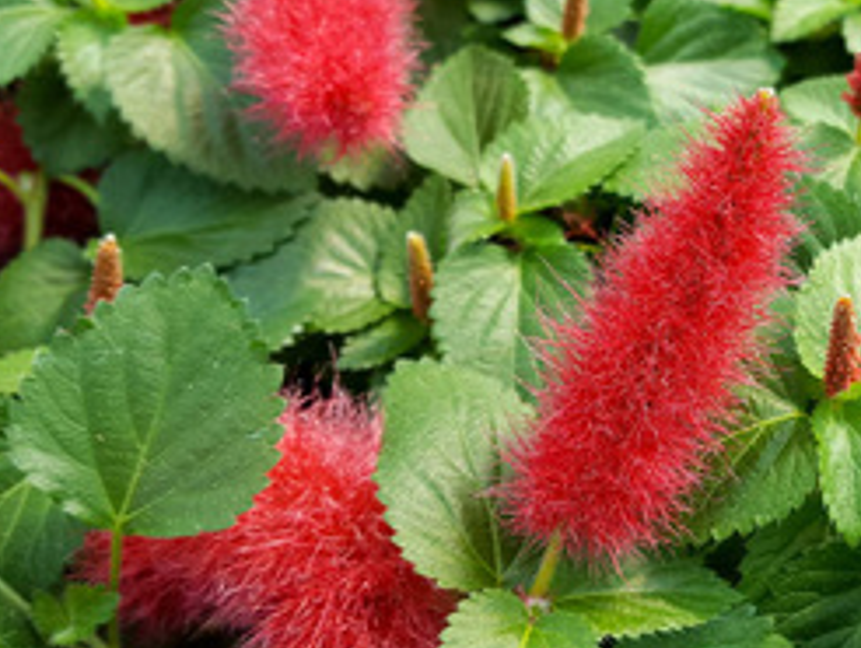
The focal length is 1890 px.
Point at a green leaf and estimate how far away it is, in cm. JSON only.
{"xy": [152, 411], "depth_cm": 28.4}
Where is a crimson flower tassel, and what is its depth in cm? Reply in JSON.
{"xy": [659, 348], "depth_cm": 25.3}
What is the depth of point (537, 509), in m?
0.273
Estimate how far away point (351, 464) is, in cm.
29.6
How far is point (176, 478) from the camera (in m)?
0.282
